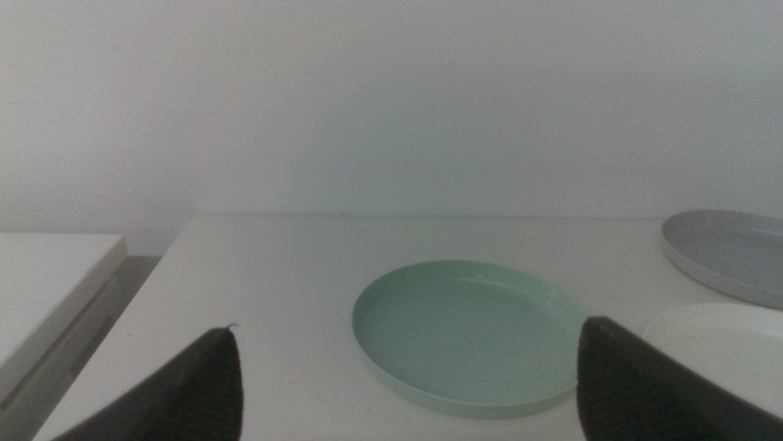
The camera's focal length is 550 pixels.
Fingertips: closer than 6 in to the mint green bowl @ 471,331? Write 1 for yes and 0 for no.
0

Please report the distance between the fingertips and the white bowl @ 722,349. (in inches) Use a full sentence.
The straight-line distance between the gripper tips and the white bowl @ 722,349 is 15.9 in.

